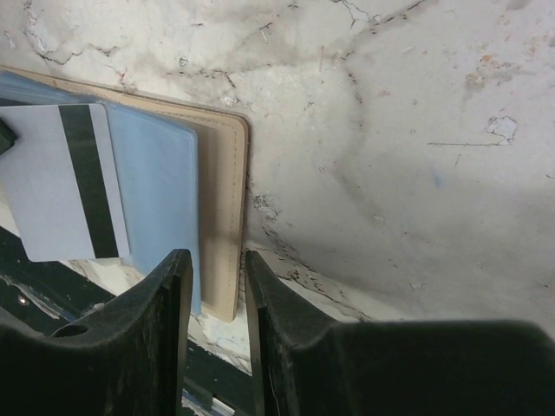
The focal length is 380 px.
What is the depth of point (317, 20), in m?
0.11
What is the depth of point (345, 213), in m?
0.13
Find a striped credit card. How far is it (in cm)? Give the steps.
Pixel: (55, 171)
Edges: (3, 190), (115, 171)
Span in pixels = √((115 - 3)² + (190 - 171)²) = 114 px
Actual span ≈ 5.5 cm
Distance from the camera = focal length · actual span / span in pixels = 380 · 5.5 / 114 = 18.3 cm
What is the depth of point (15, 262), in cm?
31.6
